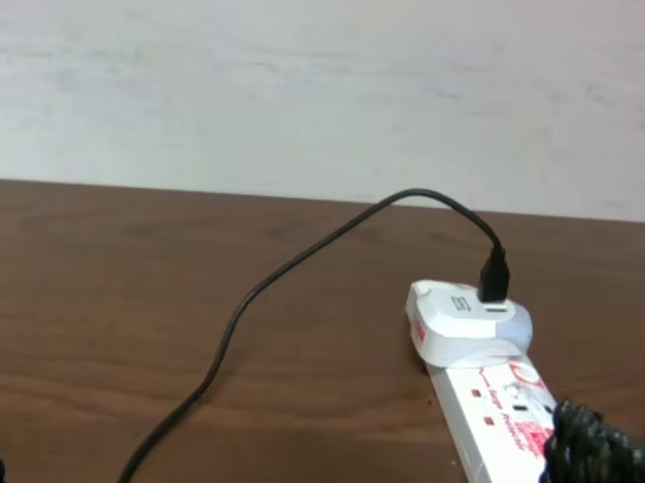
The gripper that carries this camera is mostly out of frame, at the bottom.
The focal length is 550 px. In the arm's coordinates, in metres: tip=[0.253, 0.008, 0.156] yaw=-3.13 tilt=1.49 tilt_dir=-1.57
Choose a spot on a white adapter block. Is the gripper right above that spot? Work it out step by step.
White adapter block: at (469, 321)
Where the gripper would land: below the image
Offset right in the image ≈ 0.131 m
Offset up in the image ≈ 0.208 m
Image right, in the arm's axes = (cos(yaw), sin(yaw)) = (cos(-3.13), sin(-3.13)) = (-1.000, -0.012)
Image up, in the arm's axes = (-sin(yaw), cos(yaw)) = (0.012, -1.000)
Move = offset right * image right + offset up * image up = 0.131 * (-1.000, -0.012) + 0.208 * (0.012, -1.000) = (-0.129, -0.210) m
Target = tip + move = (0.253, 0.008) + (-0.129, -0.210) = (0.124, -0.202) m
Length of the move = sqrt((-0.129)^2 + (-0.210)^2) = 0.246 m
Lined up (within 0.02 m)? 0.246 >= 0.02, so no
